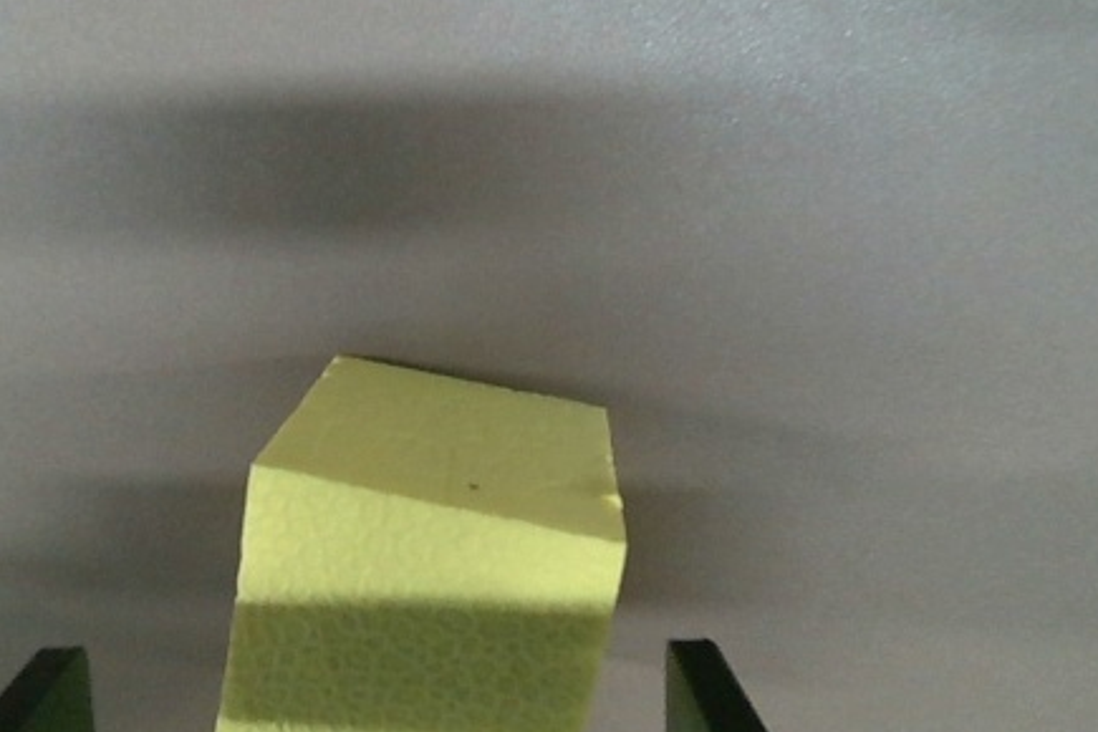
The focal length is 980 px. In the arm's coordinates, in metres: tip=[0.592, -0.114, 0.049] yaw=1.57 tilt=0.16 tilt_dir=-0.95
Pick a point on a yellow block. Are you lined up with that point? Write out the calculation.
Yellow block: at (435, 521)
Going straight down, the gripper lands at: (380, 654)
Offset right in the picture ≈ 0.010 m
Offset up in the picture ≈ 0.026 m
Picture right, in the arm's axes = (cos(yaw), sin(yaw)) = (cos(1.57), sin(1.57)) = (0.001, 1.000)
Picture up, in the arm's axes = (-sin(yaw), cos(yaw)) = (-1.000, 0.001)
Move = offset right × picture right + offset up × picture up = 0.010 × (0.001, 1.000) + 0.026 × (-1.000, 0.001) = (-0.026, 0.010) m
New position = tip + move = (0.592, -0.114) + (-0.026, 0.010) = (0.566, -0.104) m
Length of the move = √((-0.026)² + 0.010²) = 0.028 m
Lined up (within 0.02 m)? 0.028 ≥ 0.02, so no
